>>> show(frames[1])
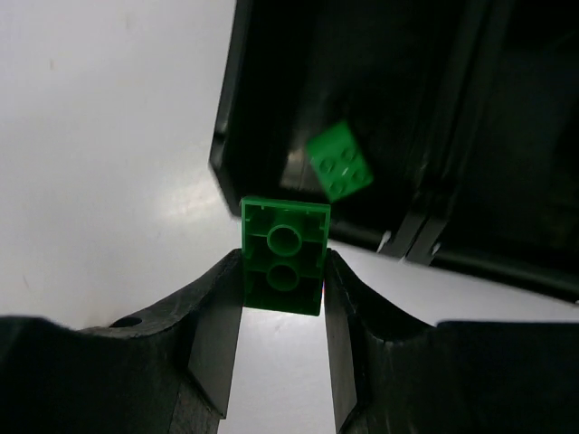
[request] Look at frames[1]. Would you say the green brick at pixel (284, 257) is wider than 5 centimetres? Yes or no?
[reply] no
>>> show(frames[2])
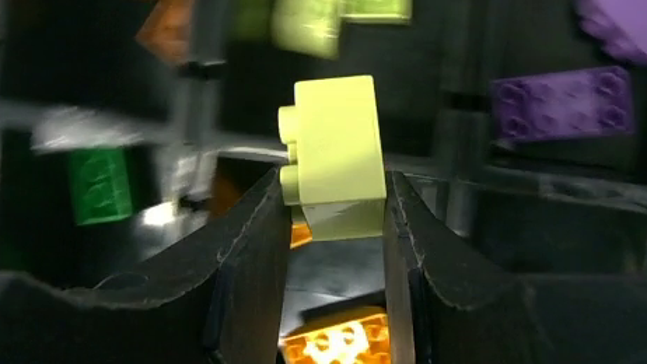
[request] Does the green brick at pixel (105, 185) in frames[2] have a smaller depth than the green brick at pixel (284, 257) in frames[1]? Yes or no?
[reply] no
